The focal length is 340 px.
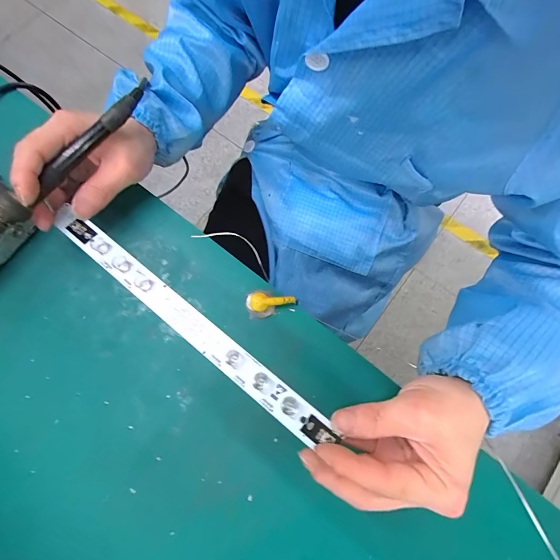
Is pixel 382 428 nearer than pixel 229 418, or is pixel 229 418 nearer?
pixel 382 428

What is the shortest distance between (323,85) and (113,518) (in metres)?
0.382

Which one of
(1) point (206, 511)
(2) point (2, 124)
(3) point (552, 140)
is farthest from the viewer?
(2) point (2, 124)

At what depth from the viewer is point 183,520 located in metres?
0.250

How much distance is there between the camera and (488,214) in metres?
1.105

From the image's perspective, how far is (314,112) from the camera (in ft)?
1.033

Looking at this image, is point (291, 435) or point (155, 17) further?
point (155, 17)

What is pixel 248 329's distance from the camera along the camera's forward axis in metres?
0.292

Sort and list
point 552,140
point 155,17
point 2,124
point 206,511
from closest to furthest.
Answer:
point 552,140 → point 206,511 → point 2,124 → point 155,17

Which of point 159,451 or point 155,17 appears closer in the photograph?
point 159,451

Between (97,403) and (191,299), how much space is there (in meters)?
0.110

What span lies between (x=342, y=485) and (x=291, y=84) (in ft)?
1.082

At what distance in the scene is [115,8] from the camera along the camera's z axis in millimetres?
1284

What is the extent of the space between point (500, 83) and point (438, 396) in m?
0.204

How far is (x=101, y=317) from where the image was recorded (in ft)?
0.963

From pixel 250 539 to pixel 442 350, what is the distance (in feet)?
0.654

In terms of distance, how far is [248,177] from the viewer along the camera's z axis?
0.514 meters

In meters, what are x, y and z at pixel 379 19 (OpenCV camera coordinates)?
(0.062, -0.162, 0.211)

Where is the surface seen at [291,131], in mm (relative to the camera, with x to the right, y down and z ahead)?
(12, -153, 349)

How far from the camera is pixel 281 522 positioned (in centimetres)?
25.4

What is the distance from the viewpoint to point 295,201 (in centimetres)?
42.5

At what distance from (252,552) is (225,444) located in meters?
0.074

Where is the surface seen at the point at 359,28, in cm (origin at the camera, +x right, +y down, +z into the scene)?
(5.2, -16.6, 22.4)
